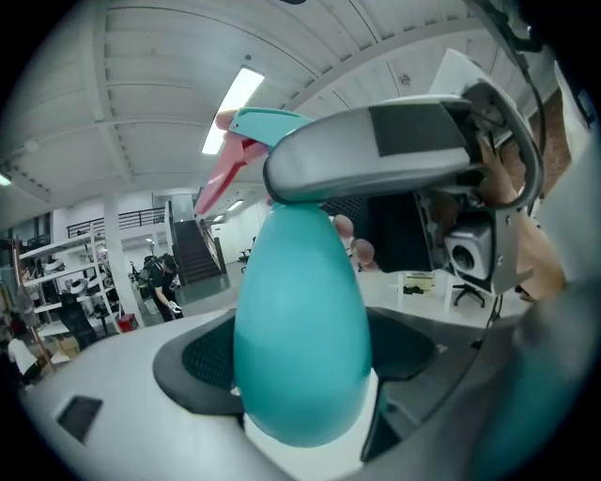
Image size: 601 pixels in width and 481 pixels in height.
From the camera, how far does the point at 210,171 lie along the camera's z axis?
2.688 metres
